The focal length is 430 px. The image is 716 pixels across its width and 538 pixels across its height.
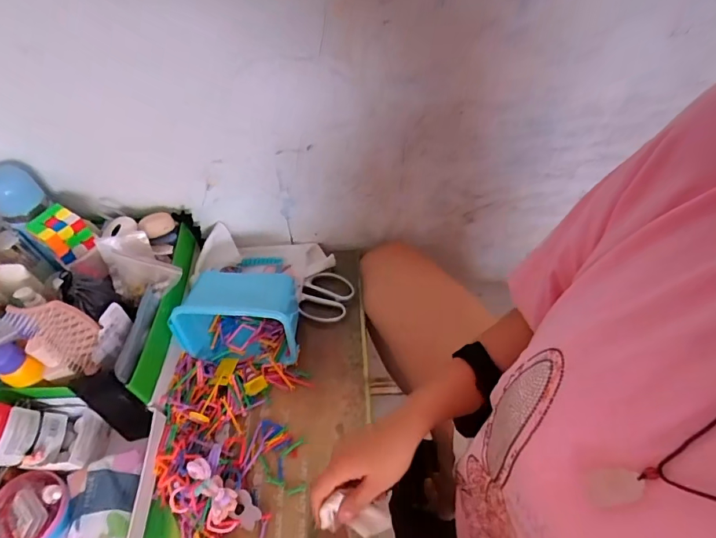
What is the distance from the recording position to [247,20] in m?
0.494

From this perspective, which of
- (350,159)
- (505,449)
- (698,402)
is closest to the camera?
(698,402)

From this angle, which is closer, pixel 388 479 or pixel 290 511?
pixel 388 479

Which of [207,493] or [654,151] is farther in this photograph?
[207,493]

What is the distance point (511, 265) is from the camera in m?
0.853

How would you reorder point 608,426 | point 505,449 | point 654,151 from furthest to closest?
point 505,449, point 654,151, point 608,426

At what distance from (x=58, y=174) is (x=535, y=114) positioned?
76.3 cm

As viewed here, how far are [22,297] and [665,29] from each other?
85.0 centimetres

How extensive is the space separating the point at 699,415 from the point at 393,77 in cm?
47.7

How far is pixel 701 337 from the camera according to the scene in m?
0.197

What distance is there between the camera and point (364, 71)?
1.781 ft

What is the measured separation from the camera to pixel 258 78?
0.583 metres

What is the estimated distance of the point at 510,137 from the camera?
62.4 cm

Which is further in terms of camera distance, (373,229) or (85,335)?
(373,229)

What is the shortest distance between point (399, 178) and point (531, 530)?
0.515 meters

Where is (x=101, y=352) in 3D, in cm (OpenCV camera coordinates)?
(-30.9, 10.1, 52.3)

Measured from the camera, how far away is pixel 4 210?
0.604 metres

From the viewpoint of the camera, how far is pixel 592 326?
0.248m

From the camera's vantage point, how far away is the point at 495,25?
0.504 m

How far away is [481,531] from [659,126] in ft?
1.907

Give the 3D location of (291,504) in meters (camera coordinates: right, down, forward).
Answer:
(-0.084, 0.299, 0.552)

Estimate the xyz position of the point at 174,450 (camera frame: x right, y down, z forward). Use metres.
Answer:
(-0.244, 0.241, 0.577)

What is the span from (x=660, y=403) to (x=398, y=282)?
51.2 centimetres
